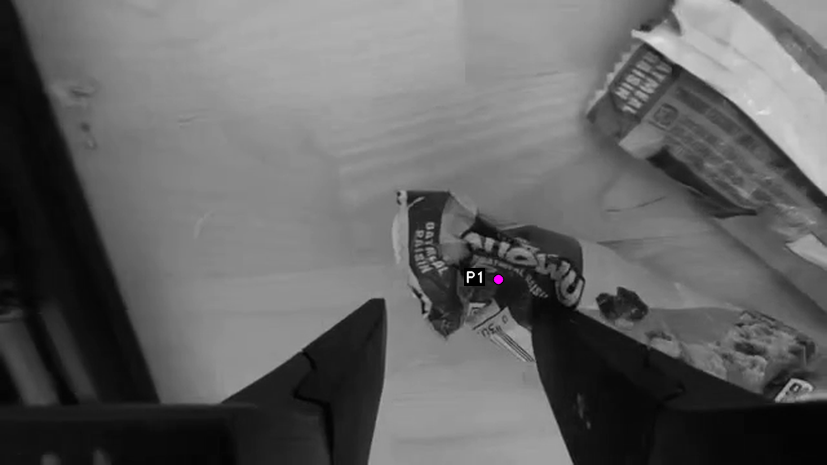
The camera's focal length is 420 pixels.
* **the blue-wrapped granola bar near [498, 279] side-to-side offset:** Right by 9 millimeters
